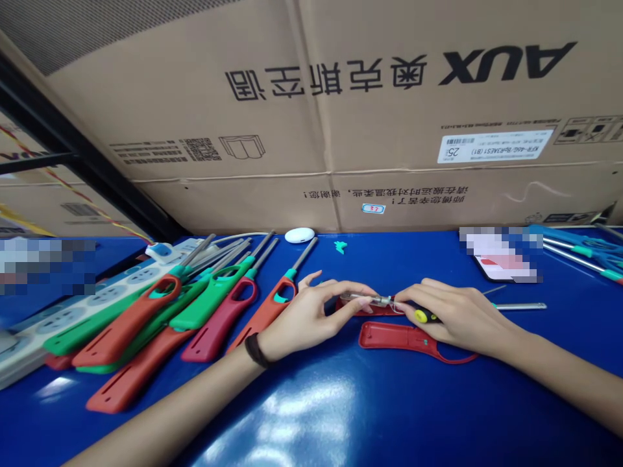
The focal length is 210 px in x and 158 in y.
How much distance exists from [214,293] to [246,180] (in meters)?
0.24

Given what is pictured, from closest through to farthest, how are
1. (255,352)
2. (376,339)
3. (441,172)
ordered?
(255,352), (376,339), (441,172)

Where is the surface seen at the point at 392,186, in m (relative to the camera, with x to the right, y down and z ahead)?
(0.139, -0.108, 0.337)

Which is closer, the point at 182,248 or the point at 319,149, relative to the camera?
the point at 319,149

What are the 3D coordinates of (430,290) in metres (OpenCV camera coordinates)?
(0.127, 0.081, 0.202)

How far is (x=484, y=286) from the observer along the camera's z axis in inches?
10.04

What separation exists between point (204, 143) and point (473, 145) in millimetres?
395

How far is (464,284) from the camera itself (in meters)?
0.27

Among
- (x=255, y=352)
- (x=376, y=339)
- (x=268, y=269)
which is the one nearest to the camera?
(x=255, y=352)

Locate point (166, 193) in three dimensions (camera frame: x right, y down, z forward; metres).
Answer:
(-0.267, -0.101, 0.471)

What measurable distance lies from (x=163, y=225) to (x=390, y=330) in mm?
529

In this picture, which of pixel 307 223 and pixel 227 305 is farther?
pixel 307 223

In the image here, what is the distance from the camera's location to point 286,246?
44.8cm

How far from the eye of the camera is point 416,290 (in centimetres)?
20.7

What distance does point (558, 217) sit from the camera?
31.8 centimetres

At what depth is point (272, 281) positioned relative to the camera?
1.218 ft

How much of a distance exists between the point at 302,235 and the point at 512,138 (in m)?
0.40

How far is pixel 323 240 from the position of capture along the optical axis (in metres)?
0.43

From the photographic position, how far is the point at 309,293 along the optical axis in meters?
0.23

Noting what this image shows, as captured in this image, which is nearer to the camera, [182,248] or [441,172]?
[441,172]

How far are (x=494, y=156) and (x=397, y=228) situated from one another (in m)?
0.23

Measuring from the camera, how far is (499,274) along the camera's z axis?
0.26 meters

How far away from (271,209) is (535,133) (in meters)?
0.46
